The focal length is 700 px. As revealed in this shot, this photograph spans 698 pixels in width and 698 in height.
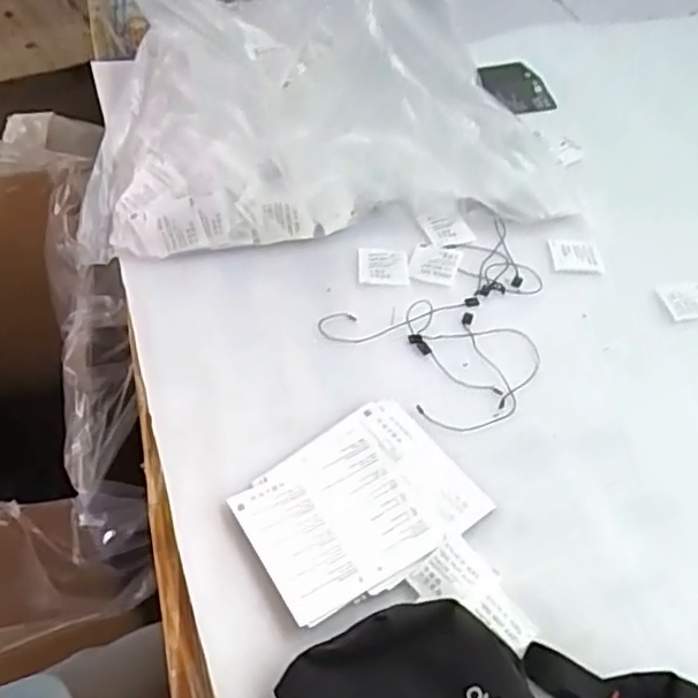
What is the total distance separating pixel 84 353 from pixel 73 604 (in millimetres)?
251

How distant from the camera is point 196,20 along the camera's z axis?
733 mm

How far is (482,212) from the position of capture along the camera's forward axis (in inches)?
24.99

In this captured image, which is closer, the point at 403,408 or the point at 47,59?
the point at 403,408

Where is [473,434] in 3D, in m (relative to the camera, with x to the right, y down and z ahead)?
(0.086, 0.059, 0.479)

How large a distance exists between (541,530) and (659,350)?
20.1cm

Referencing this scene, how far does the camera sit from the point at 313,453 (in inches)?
17.96

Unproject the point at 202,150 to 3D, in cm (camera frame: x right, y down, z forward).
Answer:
(-12.4, -16.8, 59.0)

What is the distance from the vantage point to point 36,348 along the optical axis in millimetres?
1059

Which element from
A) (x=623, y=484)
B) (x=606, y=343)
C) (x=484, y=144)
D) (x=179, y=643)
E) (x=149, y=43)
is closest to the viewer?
(x=179, y=643)

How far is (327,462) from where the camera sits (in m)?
0.451

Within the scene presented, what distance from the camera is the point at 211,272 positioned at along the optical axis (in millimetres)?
575

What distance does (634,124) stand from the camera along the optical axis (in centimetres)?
86.2

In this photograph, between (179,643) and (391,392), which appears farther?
(391,392)

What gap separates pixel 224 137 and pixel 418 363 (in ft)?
0.835

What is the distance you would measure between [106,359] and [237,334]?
256 mm

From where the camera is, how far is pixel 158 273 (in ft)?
1.883

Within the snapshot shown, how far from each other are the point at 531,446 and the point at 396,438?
9.2 cm

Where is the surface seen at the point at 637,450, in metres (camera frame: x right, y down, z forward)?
(0.203, 0.072, 0.489)

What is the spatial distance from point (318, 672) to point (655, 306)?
0.403 meters

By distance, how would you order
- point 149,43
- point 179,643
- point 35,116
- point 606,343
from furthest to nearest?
point 35,116
point 149,43
point 606,343
point 179,643

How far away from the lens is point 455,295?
569 mm

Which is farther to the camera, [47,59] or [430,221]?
[47,59]
